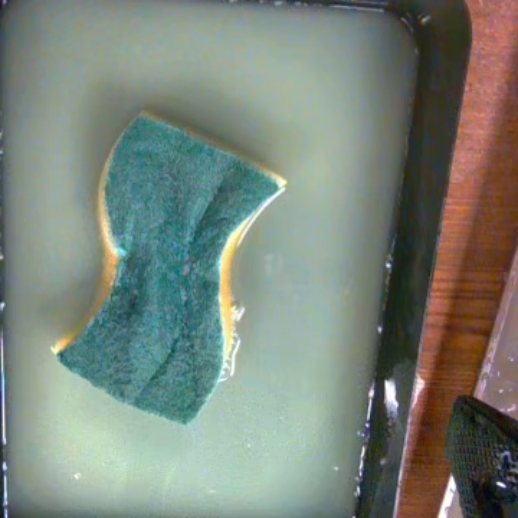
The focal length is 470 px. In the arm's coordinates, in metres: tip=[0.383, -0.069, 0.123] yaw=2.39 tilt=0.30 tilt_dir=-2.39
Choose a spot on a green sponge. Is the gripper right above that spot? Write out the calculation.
Green sponge: at (169, 266)
Where the gripper would land: (213, 302)
Error right in the picture ≈ -0.019 m
Error up in the picture ≈ 0.015 m
Picture right, in the arm's axes = (cos(yaw), sin(yaw)) = (cos(2.39), sin(2.39)) = (-0.731, 0.683)
Picture up, in the arm's axes = (-sin(yaw), cos(yaw)) = (-0.683, -0.731)
Move = error right × picture right + error up × picture up = -0.019 × (-0.731, 0.683) + 0.015 × (-0.683, -0.731) = (0.004, -0.024) m
Target = tip + move = (0.383, -0.069) + (0.004, -0.024) = (0.387, -0.093) m
Length of the move = √(0.004² + (-0.024)²) = 0.024 m
Lined up (within 0.02 m)? 0.024 ≥ 0.02, so no
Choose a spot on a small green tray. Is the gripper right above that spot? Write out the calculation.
Small green tray: at (413, 216)
Where the gripper would land: (213, 302)
Error right in the picture ≈ 0.086 m
Error up in the picture ≈ 0.037 m
Picture right, in the arm's axes = (cos(yaw), sin(yaw)) = (cos(2.39), sin(2.39)) = (-0.731, 0.683)
Picture up, in the arm's axes = (-sin(yaw), cos(yaw)) = (-0.683, -0.731)
Move = error right × picture right + error up × picture up = 0.086 × (-0.731, 0.683) + 0.037 × (-0.683, -0.731) = (-0.088, 0.032) m
Target = tip + move = (0.383, -0.069) + (-0.088, 0.032) = (0.295, -0.037) m
Length of the move = √((-0.088)² + 0.032²) = 0.094 m
Lined up (within 0.02 m)? 0.094 ≥ 0.02, so no
